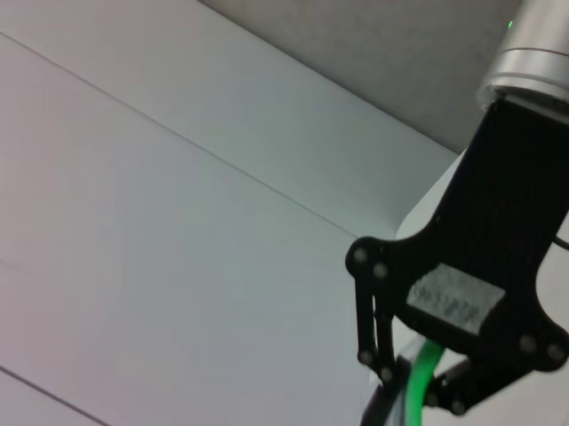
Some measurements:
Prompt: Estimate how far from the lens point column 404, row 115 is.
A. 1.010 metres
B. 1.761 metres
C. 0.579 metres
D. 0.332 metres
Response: A

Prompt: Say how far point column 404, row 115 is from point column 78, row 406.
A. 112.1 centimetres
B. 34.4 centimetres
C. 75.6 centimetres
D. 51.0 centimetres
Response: C

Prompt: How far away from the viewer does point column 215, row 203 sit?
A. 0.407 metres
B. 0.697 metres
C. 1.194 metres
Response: B

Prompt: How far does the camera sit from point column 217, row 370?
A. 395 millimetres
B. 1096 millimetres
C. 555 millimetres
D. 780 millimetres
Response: C

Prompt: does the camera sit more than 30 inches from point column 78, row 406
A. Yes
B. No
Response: B

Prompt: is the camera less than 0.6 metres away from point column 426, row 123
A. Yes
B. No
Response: B

